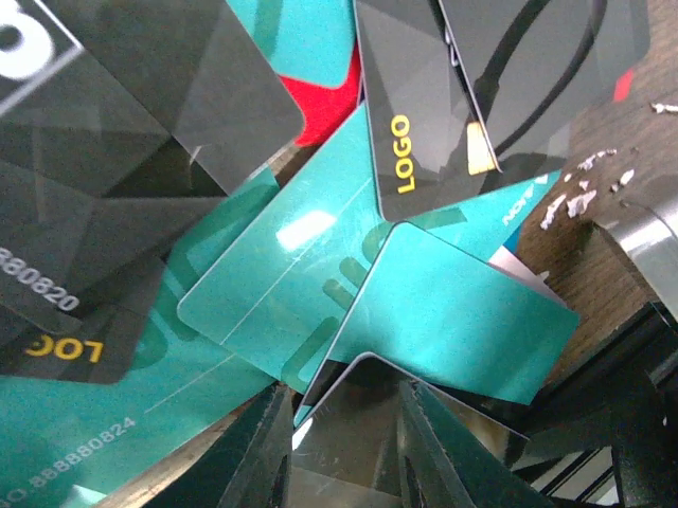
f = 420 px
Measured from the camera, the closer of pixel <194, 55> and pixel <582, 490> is pixel <194, 55>.
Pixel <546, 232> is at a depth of 0.118 metres.
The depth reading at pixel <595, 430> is 0.127 metres.
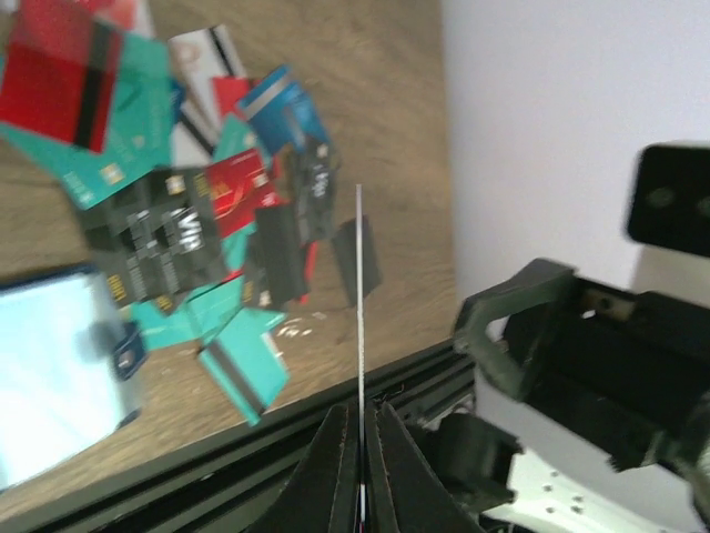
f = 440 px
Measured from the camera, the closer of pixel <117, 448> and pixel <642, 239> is pixel <642, 239>.
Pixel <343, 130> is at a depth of 0.477 metres.
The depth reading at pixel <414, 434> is 0.467 metres.
